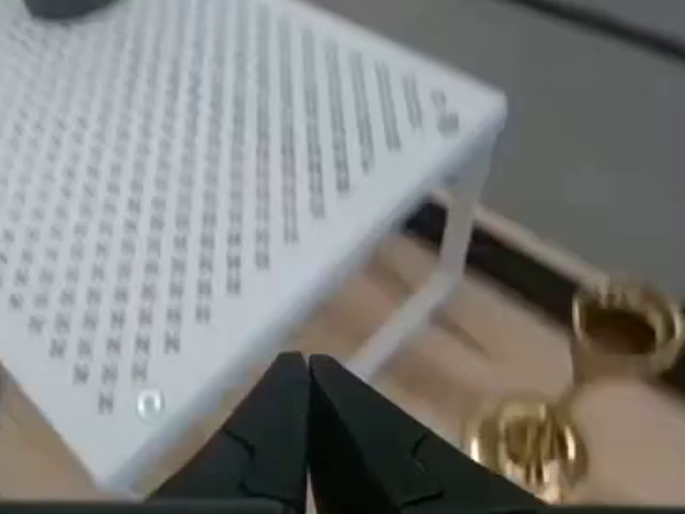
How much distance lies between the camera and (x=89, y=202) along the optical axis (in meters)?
0.257

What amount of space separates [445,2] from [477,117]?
5.993 feet

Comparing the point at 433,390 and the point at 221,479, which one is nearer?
the point at 221,479

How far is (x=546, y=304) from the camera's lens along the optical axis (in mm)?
399

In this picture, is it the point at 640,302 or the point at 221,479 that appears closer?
the point at 221,479

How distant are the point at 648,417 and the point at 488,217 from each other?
0.489 ft

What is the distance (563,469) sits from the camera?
33.5 cm

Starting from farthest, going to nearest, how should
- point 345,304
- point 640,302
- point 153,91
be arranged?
point 345,304 > point 153,91 > point 640,302

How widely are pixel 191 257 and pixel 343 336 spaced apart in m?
0.173

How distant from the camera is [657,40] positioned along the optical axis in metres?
1.799

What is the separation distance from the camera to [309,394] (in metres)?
0.086

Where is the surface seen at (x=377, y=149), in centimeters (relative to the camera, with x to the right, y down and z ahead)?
(1.4, -4.5, 26.6)

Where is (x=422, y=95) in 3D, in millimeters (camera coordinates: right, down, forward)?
(34, -72, 283)

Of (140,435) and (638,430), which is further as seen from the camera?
(638,430)

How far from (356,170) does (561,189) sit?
1370mm

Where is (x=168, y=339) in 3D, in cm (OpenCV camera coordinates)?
(-6.5, 3.1, 21.9)

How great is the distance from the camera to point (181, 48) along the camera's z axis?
1.023 ft

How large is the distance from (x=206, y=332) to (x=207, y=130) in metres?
0.104

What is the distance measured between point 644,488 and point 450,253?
6.37 inches

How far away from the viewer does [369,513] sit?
0.066 m

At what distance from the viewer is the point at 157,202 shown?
0.255 metres

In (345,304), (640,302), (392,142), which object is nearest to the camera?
(640,302)

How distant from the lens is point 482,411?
14.38 inches
